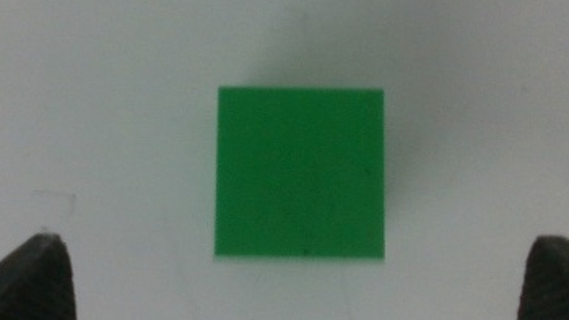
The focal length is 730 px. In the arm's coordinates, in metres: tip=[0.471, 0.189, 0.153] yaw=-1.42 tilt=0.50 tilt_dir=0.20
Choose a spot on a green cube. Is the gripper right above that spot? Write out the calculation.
Green cube: at (299, 172)
Going straight down, the gripper lands at: (285, 254)
Gap right in the picture ~ 0.005 m
Gap up in the picture ~ 0.024 m
Picture right, in the arm's axes = (cos(yaw), sin(yaw)) = (cos(-1.42), sin(-1.42)) = (0.150, -0.989)
Picture up, in the arm's axes = (-sin(yaw), cos(yaw)) = (0.989, 0.150)
Move = gap right * picture right + gap up * picture up = 0.005 * (0.150, -0.989) + 0.024 * (0.989, 0.150) = (0.024, -0.001) m
New position = tip + move = (0.471, 0.189) + (0.024, -0.001) = (0.495, 0.188) m
Length of the move = sqrt(0.024**2 + (-0.001)**2) = 0.024 m
Lined up (within 0.02 m)? 0.024 >= 0.02, so no
